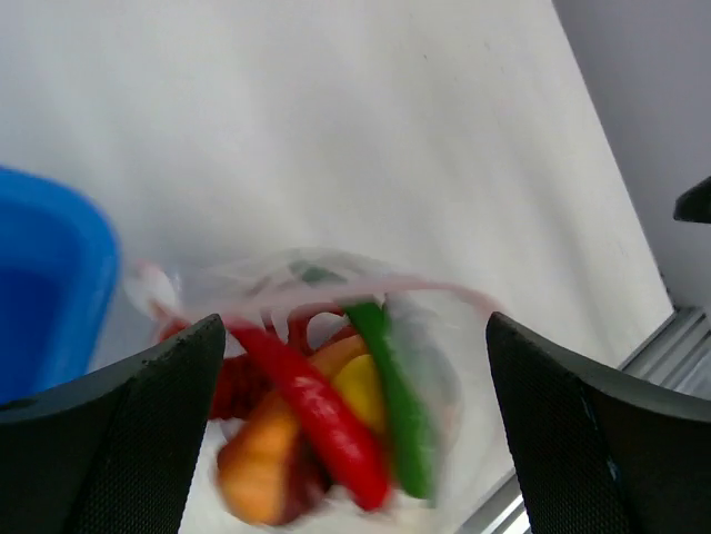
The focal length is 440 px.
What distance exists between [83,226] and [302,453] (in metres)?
0.17

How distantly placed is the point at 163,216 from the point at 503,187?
39.6cm

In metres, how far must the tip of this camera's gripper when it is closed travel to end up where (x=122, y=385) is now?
0.08

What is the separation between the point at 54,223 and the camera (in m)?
0.23

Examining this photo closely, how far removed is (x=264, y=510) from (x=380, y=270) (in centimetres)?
26.7

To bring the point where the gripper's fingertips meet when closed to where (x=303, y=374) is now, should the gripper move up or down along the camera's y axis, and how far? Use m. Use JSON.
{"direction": "down", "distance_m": 0.042}

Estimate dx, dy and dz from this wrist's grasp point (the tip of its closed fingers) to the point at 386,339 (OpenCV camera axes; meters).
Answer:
(0.020, 0.029, 0.116)

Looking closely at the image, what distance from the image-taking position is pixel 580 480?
0.09m

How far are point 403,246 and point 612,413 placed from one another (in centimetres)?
38.9

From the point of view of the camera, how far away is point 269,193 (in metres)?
0.40

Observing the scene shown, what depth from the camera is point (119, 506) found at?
3.35 inches

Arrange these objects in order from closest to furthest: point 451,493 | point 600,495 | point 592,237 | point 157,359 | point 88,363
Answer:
1. point 600,495
2. point 157,359
3. point 88,363
4. point 451,493
5. point 592,237

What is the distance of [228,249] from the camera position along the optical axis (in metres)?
0.38

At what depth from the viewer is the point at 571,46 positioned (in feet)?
2.35

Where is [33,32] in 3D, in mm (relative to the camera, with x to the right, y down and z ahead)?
(-250, -177, 336)

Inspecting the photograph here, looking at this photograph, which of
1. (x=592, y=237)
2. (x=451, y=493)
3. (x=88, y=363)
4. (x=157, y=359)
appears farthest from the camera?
(x=592, y=237)

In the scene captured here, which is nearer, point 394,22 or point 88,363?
point 88,363

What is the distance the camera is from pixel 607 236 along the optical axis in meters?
0.63

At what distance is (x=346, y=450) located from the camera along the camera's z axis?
22.7cm

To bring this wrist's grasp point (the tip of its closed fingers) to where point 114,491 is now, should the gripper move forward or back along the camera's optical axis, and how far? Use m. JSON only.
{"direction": "back", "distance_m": 0.066}

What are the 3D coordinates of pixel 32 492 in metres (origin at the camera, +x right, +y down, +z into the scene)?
(-0.048, 0.034, 0.064)

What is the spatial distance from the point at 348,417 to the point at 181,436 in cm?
13.0

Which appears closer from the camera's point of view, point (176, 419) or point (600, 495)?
point (600, 495)

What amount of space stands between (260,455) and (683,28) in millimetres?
753

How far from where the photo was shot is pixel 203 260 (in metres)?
0.37

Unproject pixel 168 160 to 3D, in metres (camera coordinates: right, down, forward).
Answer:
(-0.160, -0.087, 0.368)
